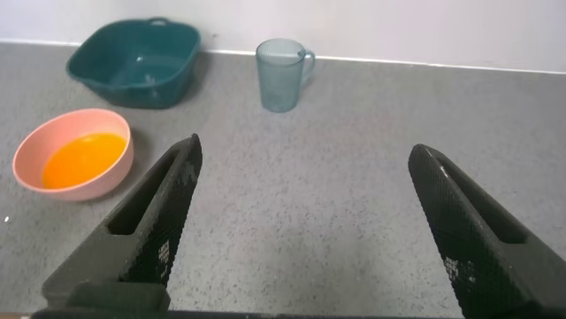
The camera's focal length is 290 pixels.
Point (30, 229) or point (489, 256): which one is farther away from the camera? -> point (30, 229)
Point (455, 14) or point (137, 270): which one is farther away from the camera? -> point (455, 14)
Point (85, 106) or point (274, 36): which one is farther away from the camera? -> point (274, 36)
